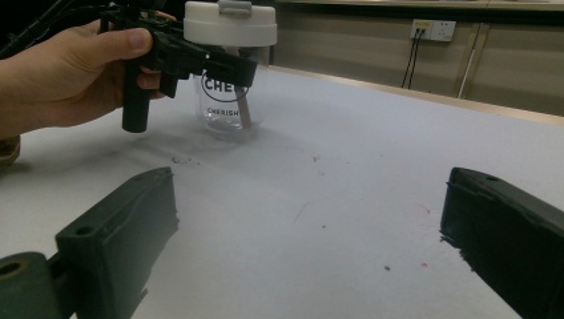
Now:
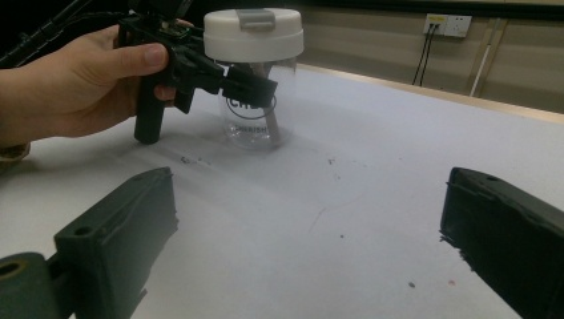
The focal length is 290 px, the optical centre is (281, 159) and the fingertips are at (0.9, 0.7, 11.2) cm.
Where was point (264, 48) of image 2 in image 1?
[241, 33]
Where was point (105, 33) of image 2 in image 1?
[89, 27]
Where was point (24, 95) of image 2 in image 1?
[14, 83]
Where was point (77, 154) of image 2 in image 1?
[69, 153]
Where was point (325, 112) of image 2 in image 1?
[306, 110]
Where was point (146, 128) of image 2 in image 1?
[134, 118]
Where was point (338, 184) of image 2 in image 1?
[320, 178]
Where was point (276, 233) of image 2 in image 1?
[259, 223]
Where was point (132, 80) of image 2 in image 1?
[117, 70]
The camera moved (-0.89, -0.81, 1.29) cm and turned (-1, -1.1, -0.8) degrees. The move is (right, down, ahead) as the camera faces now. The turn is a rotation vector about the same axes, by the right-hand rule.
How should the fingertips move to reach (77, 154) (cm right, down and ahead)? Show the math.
In image 1: (69, 153)
Lens distortion: small
Without the rotation = (69, 153) rotated by (1, 1.1, 0.8) degrees = (77, 145)
Shift in y = 145 - 154 = -9 px, too small to triangulate
Depth: about 27.1 cm
Right of the camera: about -19.2 cm
Down from the camera: about -0.4 cm
From the fingertips = (right, down, depth) - fingertips = (-19.2, -0.4, 27.1) - (0.9, 0.7, 11.2) = (-20.1, -1.1, 15.9) cm
Would the fingertips close on that exact spot? no
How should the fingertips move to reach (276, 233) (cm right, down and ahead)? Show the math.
In image 1: (259, 223)
Lens distortion: small
Without the rotation = (259, 223) rotated by (1, 1.1, 0.8) degrees = (264, 217)
Shift in y = 217 - 233 = -16 px
Pixels from centre = 217 - 159 = 58 px
Depth = (focal length * move down - pixels from centre * move ahead) / shift = (290 * (-0.81) - 58 * 1.29) / (-16) = (-234.9 - 74.82) / (-16) = -309.72 / (-16) = 19.4 cm
Right of the camera = (x - centre x) * depth / focal length = (276 - 281) * 19.4 / 290 = -0.3 cm
Down from the camera = (y - centre y) * depth / focal length = (233 - 159) * 19.4 / 290 = 5.0 cm
From the fingertips = (right, down, depth) - fingertips = (-0.3, 5.0, 19.4) - (0.9, 0.7, 11.2) = (-1.2, 4.3, 8.2) cm
Would the fingertips close on that exact spot? no
